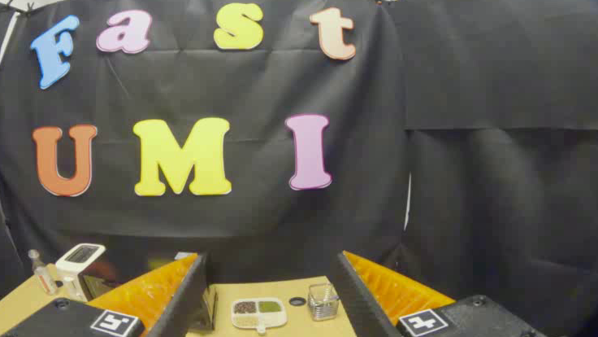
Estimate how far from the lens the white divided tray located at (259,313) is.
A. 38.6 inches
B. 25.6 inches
B
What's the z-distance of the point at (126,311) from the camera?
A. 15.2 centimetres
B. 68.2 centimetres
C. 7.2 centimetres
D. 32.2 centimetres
C
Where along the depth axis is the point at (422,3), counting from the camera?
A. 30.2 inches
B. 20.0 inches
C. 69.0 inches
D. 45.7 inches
A
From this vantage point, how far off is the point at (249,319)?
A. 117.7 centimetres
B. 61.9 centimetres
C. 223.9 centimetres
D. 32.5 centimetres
B
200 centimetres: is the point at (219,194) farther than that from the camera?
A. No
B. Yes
A
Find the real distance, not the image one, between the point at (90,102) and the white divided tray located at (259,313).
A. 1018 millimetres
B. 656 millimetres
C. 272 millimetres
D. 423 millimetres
A
